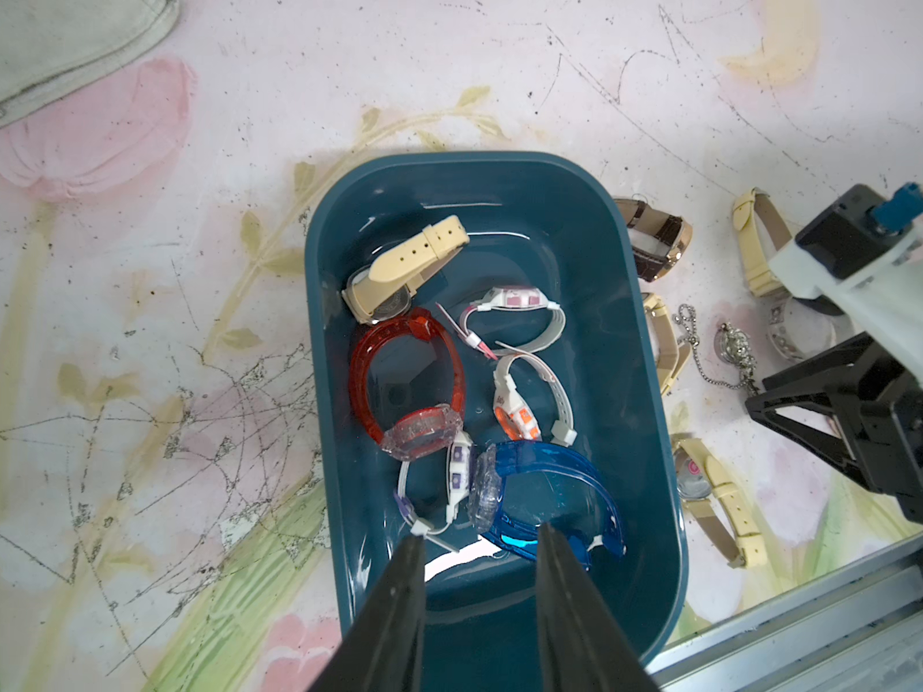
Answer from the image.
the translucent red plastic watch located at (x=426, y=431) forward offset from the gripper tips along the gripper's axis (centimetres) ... 8.7
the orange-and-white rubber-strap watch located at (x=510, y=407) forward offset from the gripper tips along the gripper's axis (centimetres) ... 11.5
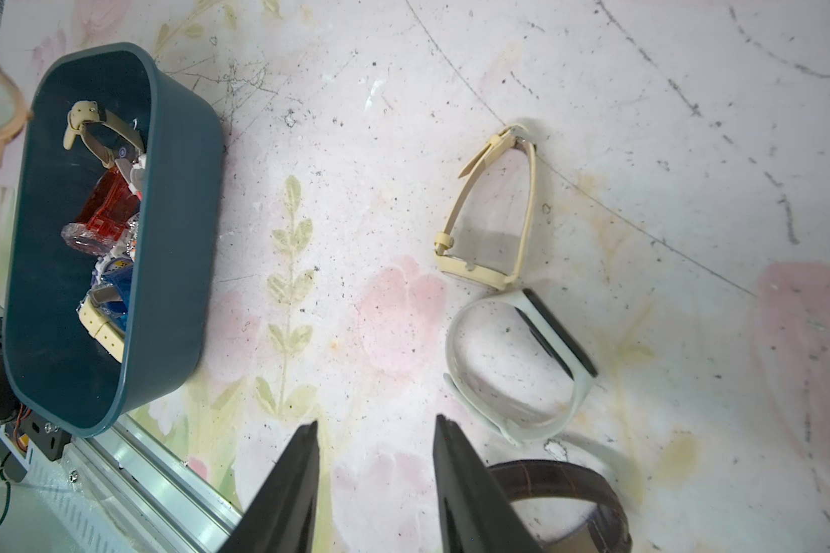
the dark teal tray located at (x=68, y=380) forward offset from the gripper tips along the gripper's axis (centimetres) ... 12.1
